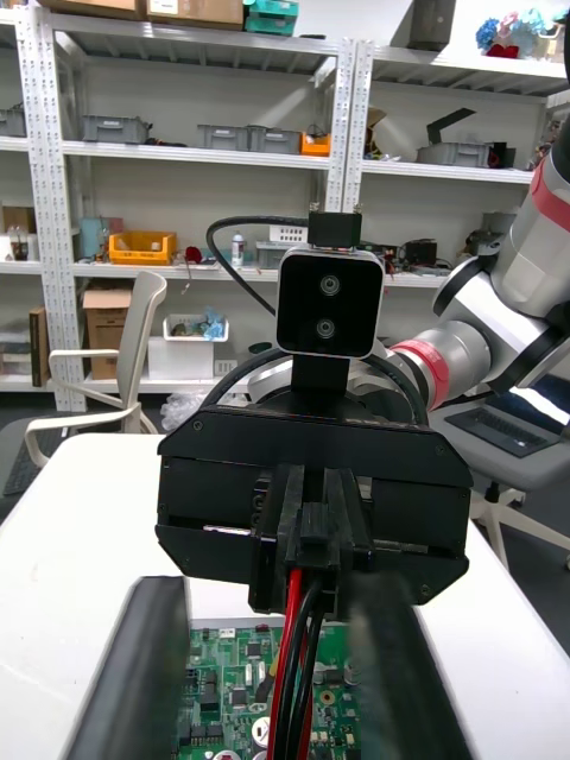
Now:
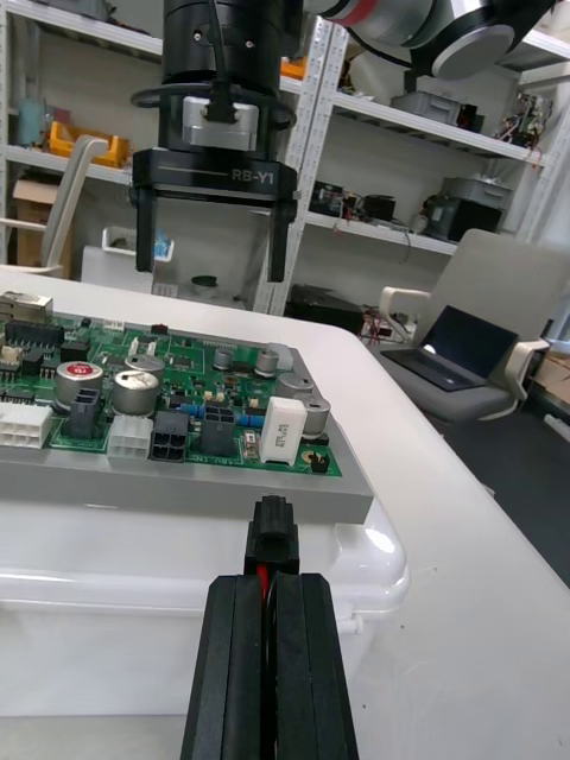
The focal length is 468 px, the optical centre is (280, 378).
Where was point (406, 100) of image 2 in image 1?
[433, 151]
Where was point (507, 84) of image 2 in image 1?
[534, 110]
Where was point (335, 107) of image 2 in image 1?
[364, 174]
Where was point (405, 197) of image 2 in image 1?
[445, 236]
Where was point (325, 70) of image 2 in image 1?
[350, 143]
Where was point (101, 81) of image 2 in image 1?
[146, 187]
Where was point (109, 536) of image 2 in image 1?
out of view
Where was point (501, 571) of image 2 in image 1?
out of view
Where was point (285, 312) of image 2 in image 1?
hidden
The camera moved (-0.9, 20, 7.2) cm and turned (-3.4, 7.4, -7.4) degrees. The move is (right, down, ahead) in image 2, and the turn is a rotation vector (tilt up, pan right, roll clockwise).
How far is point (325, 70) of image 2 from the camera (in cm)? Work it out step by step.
Same point in image 1: (350, 143)
Lens distortion: small
Corrected for the turn = (350, 143) rotated by (3.4, -7.4, 7.4) degrees = (322, 119)
Shift in y = 119 - 70 = 49 px
Pixels from centre = 119 - 378 = -259 px
Depth = (focal length · move down - pixels from centre · move ahead) / shift = (468 · 20 - (-259) · 7.2) / 49 = (9360 - (-1864.8)) / 49 = 11224.8 / 49 = 229.1 cm
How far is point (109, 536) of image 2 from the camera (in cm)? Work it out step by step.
Same point in image 1: out of view, so can't triangulate
Depth by eye ≈ 17.3 cm
